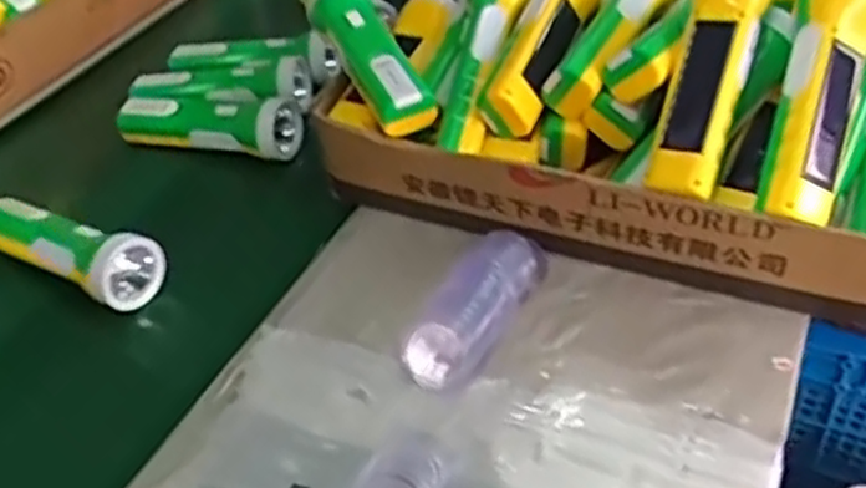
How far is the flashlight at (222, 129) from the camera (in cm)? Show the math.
Endpoints: (117, 128), (304, 128)
Physical span ≈ 16.6 cm
Apparent span = 304 − 117 = 187 px
Focal length ≈ 890 px
Depth = focal length × physical span ÷ apparent span = 890 × 16.6 ÷ 187 = 79.0 cm
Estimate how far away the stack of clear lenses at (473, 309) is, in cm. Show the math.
Endpoints: (521, 235), (419, 386)
Physical span ≈ 11.8 cm
Apparent span = √((521 − 419)² + (386 − 235)²) = 182 px
Depth = focal length × physical span ÷ apparent span = 890 × 11.8 ÷ 182 = 57.7 cm
